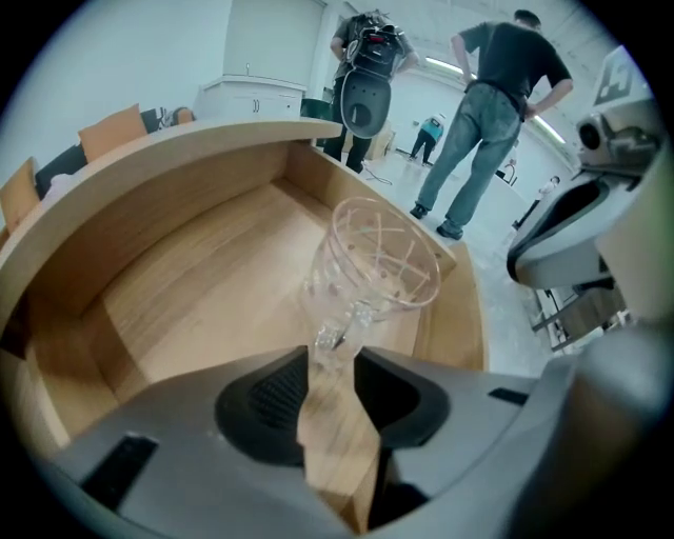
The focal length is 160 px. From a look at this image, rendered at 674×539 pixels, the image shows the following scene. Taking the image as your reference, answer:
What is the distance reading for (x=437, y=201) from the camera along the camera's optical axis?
1.54 m

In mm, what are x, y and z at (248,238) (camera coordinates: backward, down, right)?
(-155, -34, -94)

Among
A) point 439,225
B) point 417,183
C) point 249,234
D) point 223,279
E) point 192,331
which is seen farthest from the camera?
point 417,183

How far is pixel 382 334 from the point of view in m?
0.16

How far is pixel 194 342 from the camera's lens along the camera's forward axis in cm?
9.2

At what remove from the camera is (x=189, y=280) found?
11.2 centimetres

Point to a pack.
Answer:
(364, 75)

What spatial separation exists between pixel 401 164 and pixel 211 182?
3345 millimetres

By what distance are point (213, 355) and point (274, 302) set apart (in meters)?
0.07

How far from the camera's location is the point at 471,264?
0.541ft

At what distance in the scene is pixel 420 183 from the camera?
1.87 meters

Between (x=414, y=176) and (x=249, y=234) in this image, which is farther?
(x=414, y=176)

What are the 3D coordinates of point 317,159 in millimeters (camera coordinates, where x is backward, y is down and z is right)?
(-191, -151, -25)

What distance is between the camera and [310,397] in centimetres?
10.7

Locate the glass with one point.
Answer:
(372, 265)

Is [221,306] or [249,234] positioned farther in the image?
[249,234]

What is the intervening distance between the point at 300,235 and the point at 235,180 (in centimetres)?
11.2

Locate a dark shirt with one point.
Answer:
(509, 91)

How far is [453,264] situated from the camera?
19.3 cm

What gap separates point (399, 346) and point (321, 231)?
16.9 cm
